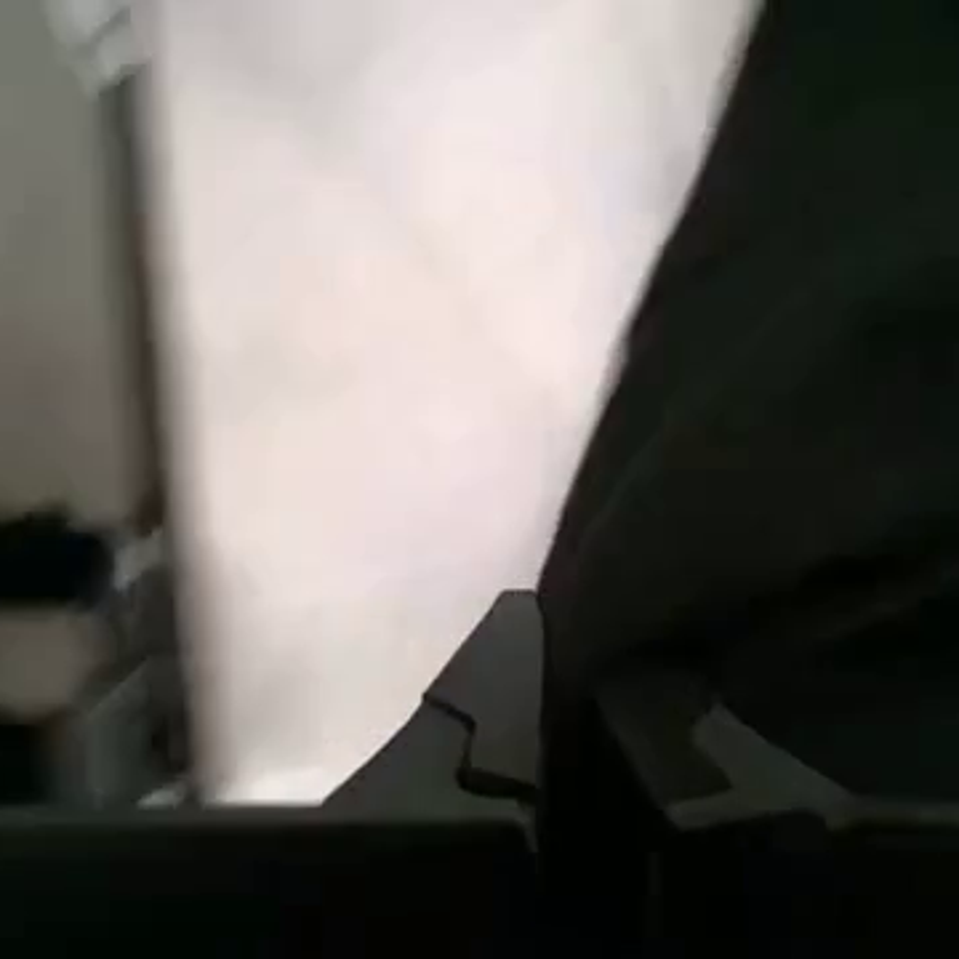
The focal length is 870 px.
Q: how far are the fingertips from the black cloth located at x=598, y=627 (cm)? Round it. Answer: 2 cm.
